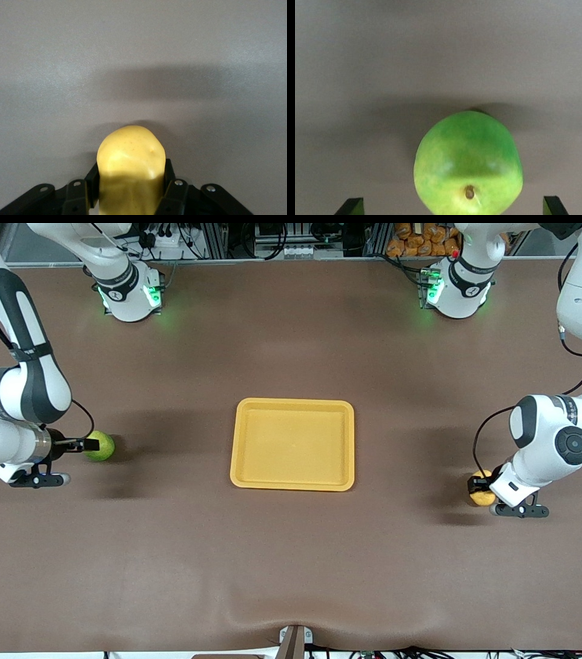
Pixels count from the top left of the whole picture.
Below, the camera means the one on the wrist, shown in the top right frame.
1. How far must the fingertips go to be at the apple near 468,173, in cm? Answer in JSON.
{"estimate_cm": 3.7}
